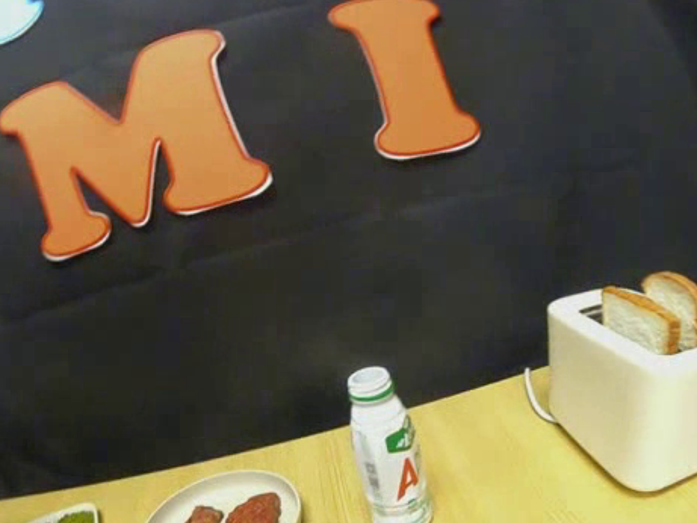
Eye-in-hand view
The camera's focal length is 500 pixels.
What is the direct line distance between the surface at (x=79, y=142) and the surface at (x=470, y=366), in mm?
As the crow flies, the surface at (x=79, y=142) to the surface at (x=470, y=366) is 743 mm.
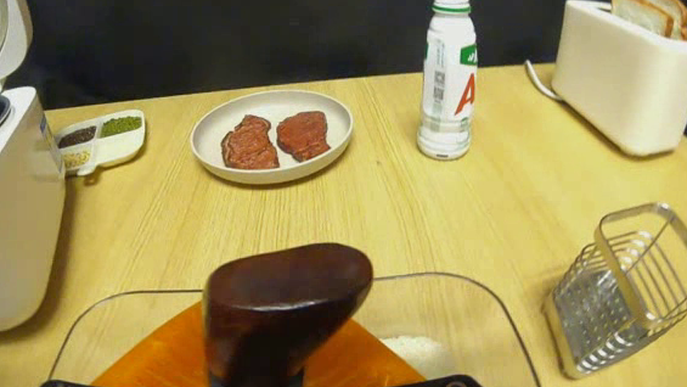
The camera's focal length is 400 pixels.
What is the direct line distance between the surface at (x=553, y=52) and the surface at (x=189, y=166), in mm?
As the crow flies, the surface at (x=553, y=52) to the surface at (x=189, y=166) is 811 mm.
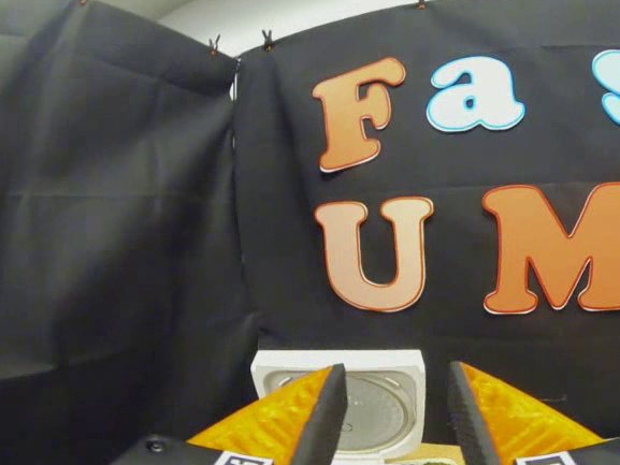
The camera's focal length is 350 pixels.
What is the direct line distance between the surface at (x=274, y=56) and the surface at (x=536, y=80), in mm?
As the crow flies, the surface at (x=274, y=56) to the surface at (x=536, y=80) is 916 mm.
